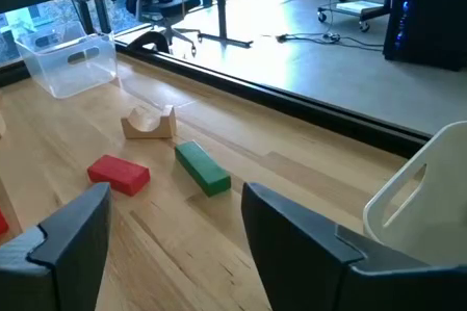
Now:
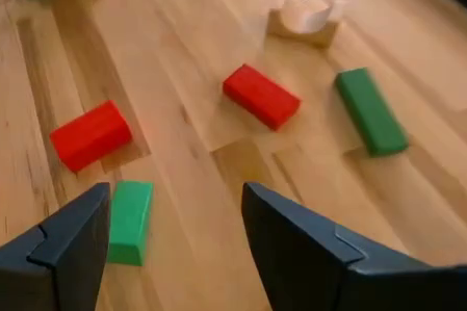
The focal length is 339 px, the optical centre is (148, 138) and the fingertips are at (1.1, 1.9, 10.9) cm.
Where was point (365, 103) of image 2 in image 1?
[194, 159]
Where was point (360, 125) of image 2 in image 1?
[195, 175]
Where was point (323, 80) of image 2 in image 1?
[169, 157]
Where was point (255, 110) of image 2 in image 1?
[113, 184]
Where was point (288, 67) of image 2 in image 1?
[142, 154]
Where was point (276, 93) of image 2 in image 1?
[128, 166]
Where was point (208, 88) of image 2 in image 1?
[78, 179]
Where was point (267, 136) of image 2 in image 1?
[126, 201]
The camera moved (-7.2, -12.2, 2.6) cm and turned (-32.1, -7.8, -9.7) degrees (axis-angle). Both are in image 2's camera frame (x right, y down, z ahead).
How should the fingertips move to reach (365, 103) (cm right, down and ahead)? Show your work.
Match in image 1: (194, 159)
Lens distortion: small
With the camera's turn undone = (194, 159) rotated by (32.1, 7.8, 9.7) degrees = (266, -34)
Parallax in y = -34 − 103 = -137 px
Pixels from centre = -34 − 138 = -172 px
Depth = (focal length × move down − pixels from centre × move ahead) / parallax = (339 × (-12.2) − (-172) × 2.6) / (-137) = (-4135.8 − (-447.2)) / (-137) = -3688.6 / (-137) = 26.9 cm
Right of the camera ≈ 17.4 cm
Down from the camera ≈ -2.8 cm
Offset = (right, down, depth) − fingertips = (17.4, -2.8, 26.9) − (1.1, 1.9, 10.9) = (16.3, -4.7, 16.0) cm
Between the fingers? no
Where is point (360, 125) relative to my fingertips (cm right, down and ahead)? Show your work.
Match in image 1: (195, 175)
Lens distortion: small
With the camera's turn undone = (195, 175) rotated by (32.1, 7.8, 9.7) degrees = (261, -14)
Parallax in y = -14 − 125 = -139 px
Pixels from centre = -14 − 138 = -152 px
Depth = (focal length × move down − pixels from centre × move ahead) / parallax = (339 × (-12.2) − (-152) × 2.6) / (-139) = (-4135.8 − (-395.2)) / (-139) = -3740.6 / (-139) = 26.9 cm
Right of the camera ≈ 17.0 cm
Down from the camera ≈ -1.1 cm
Offset = (right, down, depth) − fingertips = (17.0, -1.1, 26.9) − (1.1, 1.9, 10.9) = (15.9, -3.0, 16.0) cm
Between the fingers? no
